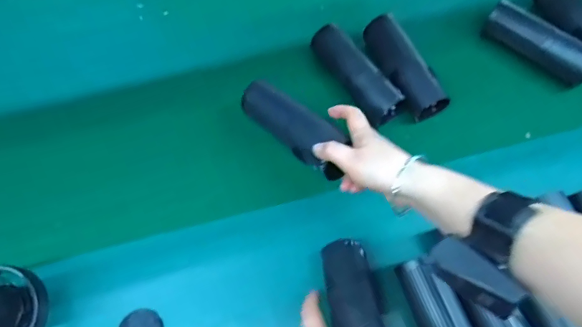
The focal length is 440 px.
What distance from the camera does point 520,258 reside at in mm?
329

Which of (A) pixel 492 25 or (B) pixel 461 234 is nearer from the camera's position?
(B) pixel 461 234

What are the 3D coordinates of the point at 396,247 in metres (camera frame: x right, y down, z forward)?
(0.122, 0.097, 0.505)

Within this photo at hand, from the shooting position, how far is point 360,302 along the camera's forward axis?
47.1cm

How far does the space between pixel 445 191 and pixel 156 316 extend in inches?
14.40

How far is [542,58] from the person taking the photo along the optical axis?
650mm

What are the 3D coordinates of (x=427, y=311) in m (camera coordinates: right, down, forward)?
(0.152, 0.164, 0.484)

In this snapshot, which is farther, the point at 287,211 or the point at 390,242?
the point at 287,211

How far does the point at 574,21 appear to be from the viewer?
0.662 m

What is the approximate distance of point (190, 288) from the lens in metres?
0.542

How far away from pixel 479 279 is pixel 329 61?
0.408 metres

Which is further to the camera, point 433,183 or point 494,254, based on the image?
point 433,183

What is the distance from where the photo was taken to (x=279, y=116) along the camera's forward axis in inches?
20.46

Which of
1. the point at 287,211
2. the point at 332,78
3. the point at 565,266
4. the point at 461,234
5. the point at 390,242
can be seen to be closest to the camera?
the point at 565,266

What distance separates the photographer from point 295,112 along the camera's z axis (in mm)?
514

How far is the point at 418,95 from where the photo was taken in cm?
60.9

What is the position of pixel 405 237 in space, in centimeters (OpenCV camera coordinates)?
(13.1, 8.4, 50.1)

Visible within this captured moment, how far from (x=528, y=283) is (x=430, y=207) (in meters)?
0.095

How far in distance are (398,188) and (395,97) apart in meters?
0.226

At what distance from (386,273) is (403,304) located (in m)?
0.039

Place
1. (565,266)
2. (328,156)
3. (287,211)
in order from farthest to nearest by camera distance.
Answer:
(287,211)
(328,156)
(565,266)

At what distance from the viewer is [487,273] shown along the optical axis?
327 mm

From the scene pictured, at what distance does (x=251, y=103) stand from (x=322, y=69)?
162mm
